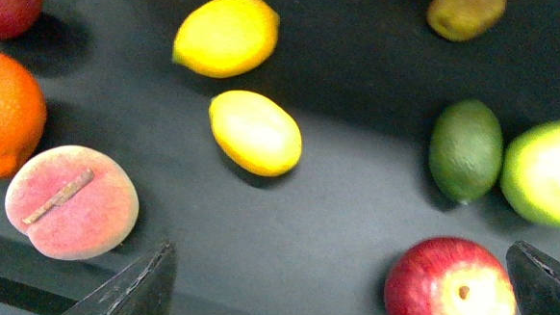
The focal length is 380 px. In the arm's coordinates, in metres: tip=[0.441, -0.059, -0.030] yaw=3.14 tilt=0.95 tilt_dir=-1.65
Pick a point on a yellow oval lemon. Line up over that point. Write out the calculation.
Yellow oval lemon: at (227, 33)
Where the gripper would land: (288, 308)
Offset right in the image: about -0.059 m
Offset up in the image: about 0.202 m
Image right, in the arm's axes = (cos(yaw), sin(yaw)) = (cos(3.14), sin(3.14)) = (-1.000, 0.002)
Image up, in the arm's axes = (-sin(yaw), cos(yaw)) = (-0.002, -1.000)
Move = offset right * image right + offset up * image up = -0.059 * (-1.000, 0.002) + 0.202 * (-0.002, -1.000) = (0.059, -0.202) m
New position = tip + move = (0.441, -0.059) + (0.059, -0.202) = (0.500, -0.261) m
Length of the move = sqrt(0.059^2 + (-0.202)^2) = 0.210 m
Lined up already (within 0.02 m)? 0.210 >= 0.02, so no
